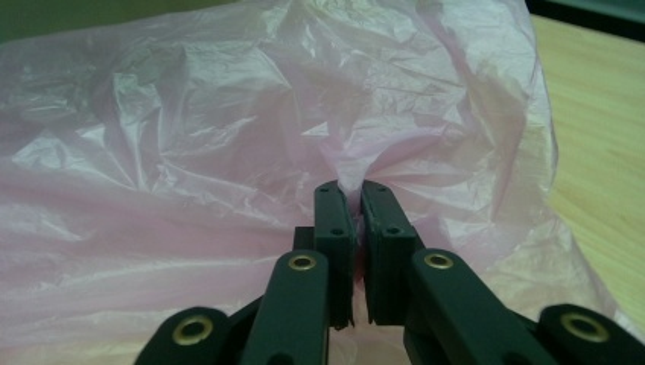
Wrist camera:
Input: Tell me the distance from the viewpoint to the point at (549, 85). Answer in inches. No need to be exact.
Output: approx. 10 in
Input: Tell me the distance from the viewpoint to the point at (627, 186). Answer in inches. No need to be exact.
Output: approx. 7 in
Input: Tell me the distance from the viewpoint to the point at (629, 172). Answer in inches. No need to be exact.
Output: approx. 8 in
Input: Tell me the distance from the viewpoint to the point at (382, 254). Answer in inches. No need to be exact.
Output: approx. 3 in
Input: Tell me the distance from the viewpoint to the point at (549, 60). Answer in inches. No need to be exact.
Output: approx. 11 in
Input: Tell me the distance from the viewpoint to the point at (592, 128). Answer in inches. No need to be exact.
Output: approx. 9 in
